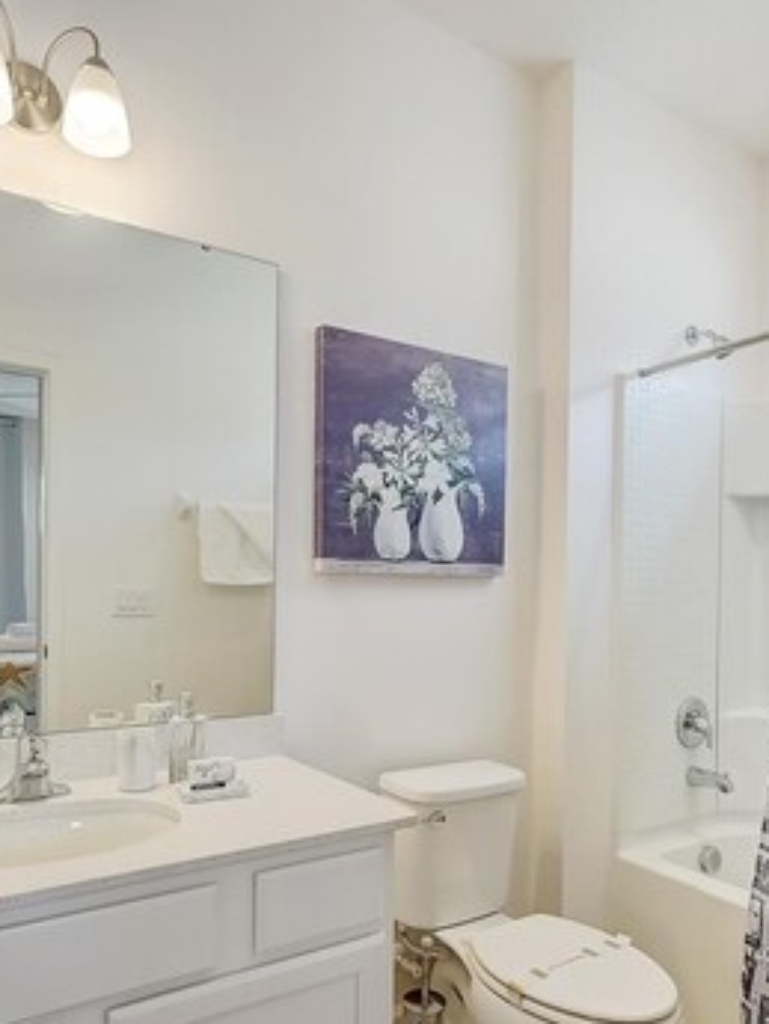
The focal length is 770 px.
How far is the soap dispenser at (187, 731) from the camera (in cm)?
163.1
